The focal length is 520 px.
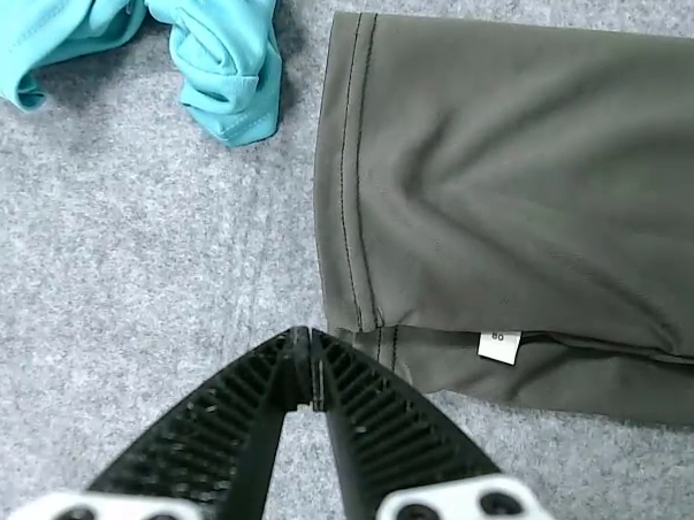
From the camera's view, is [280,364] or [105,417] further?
[105,417]

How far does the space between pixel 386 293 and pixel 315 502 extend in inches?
3.61

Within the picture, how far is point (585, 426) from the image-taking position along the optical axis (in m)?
0.21

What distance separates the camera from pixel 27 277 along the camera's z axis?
0.795 feet

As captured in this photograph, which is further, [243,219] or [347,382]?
[243,219]

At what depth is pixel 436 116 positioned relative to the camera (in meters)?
0.22

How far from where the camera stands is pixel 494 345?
0.21 meters

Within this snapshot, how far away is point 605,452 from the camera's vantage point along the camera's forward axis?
21.0 cm

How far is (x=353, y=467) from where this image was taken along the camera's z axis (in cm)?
8.8

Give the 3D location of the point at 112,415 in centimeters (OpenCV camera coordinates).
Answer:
(-10.5, 7.0, 23.3)

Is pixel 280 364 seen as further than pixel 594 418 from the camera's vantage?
No

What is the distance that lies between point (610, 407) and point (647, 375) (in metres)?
0.02

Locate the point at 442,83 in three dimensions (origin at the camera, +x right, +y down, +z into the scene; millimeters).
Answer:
(40, -74, 221)

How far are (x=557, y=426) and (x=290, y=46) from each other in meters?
0.20

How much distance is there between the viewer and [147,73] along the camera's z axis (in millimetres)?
245

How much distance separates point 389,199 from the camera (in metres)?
0.21

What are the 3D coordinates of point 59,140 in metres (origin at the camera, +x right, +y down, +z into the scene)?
(-0.137, -0.057, 0.246)

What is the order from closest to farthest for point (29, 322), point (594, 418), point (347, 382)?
1. point (347, 382)
2. point (594, 418)
3. point (29, 322)

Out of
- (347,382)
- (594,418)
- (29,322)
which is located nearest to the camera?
(347,382)

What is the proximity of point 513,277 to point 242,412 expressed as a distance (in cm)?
14.2

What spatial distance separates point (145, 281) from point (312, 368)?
145 mm

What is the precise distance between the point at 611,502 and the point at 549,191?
0.12 meters

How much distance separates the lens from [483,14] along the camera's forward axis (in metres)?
0.23
